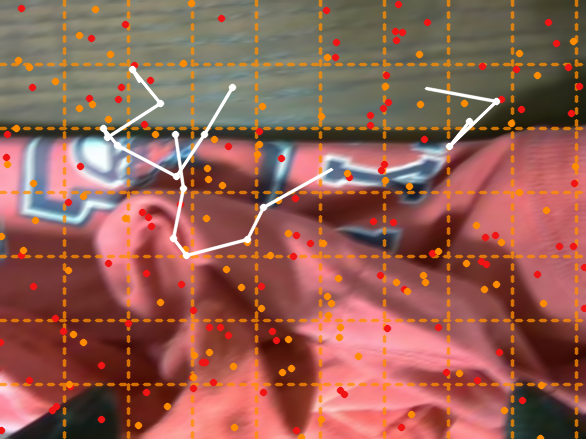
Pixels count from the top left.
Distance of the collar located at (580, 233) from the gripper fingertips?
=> Roughly 12.5 centimeters
